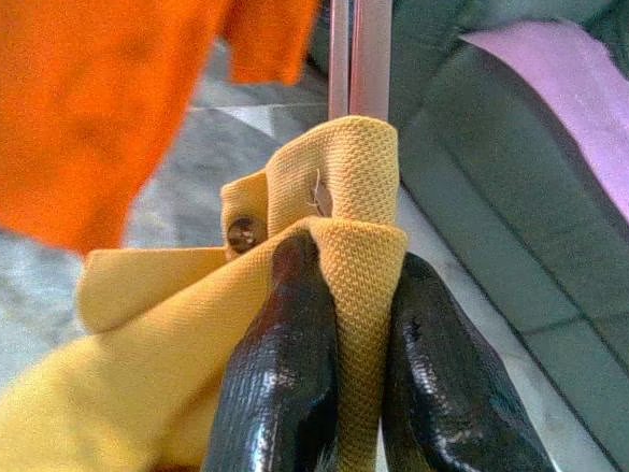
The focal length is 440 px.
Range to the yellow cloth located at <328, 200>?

89 millimetres

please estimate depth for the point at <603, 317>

834 millimetres

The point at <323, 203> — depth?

91 millimetres

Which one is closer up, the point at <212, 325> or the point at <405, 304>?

The point at <405, 304>

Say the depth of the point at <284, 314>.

65 millimetres

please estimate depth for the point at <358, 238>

71 millimetres

